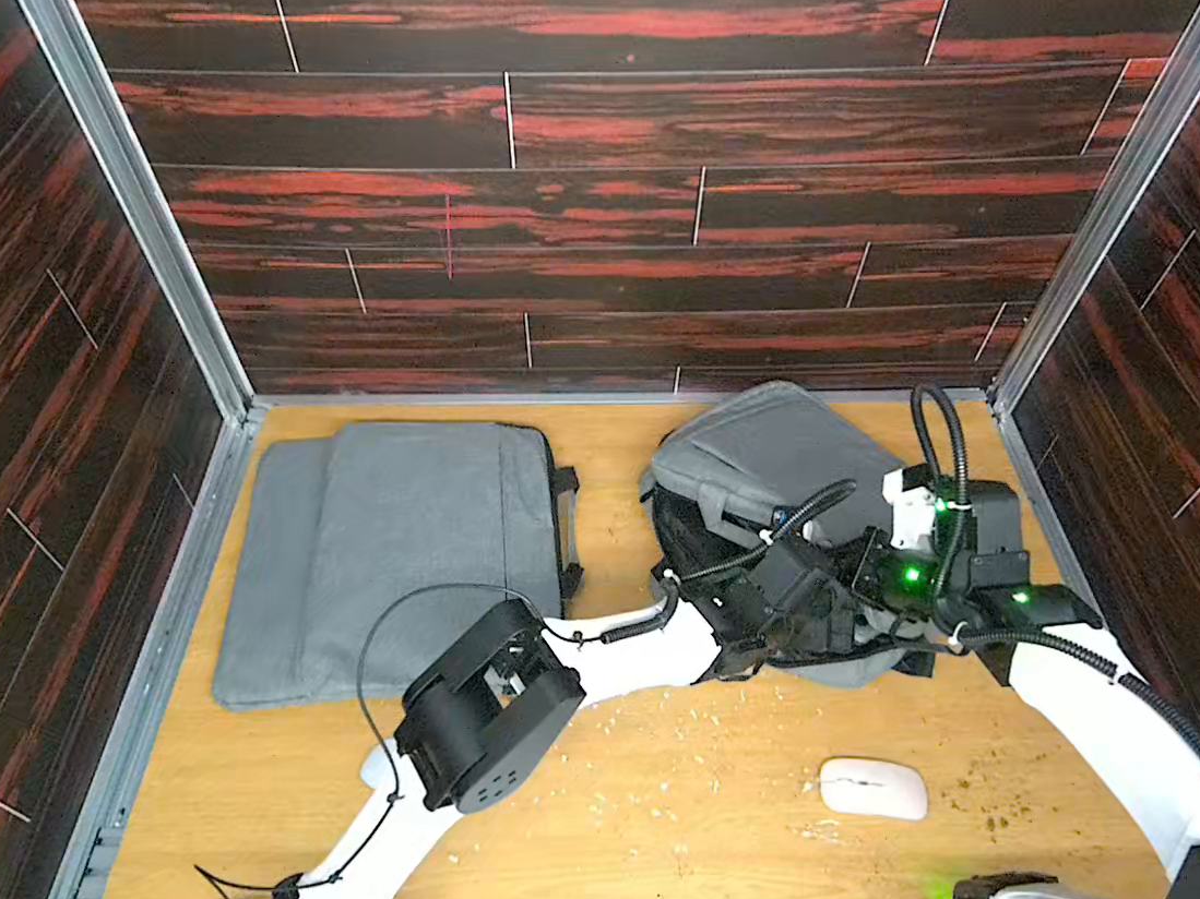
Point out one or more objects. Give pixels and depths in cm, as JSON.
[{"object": "right white pink computer mouse", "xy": [880, 788], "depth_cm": 83.9}]
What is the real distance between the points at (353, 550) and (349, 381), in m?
0.348
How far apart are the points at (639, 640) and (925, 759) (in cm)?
45.0
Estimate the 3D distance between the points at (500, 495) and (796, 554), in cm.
43.2
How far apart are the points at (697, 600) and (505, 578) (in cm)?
31.8
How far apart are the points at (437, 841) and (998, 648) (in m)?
0.452
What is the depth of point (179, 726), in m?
0.913
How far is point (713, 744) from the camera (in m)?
0.881
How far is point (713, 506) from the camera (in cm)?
94.5
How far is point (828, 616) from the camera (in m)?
0.823
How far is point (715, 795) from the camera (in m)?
0.852
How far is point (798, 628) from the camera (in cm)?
78.7
